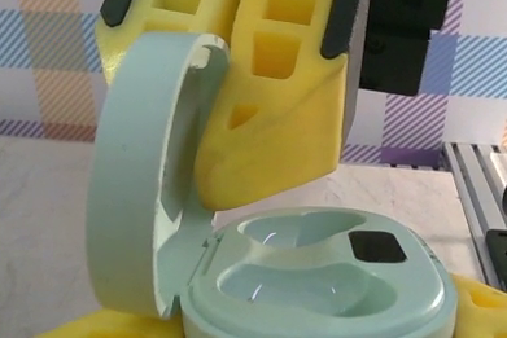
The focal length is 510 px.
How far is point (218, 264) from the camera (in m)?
0.077
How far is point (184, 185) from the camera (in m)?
0.090
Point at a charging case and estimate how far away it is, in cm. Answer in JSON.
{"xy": [318, 310], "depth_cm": 6.9}
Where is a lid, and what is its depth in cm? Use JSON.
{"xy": [148, 222], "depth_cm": 6.4}
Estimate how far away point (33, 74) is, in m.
0.758
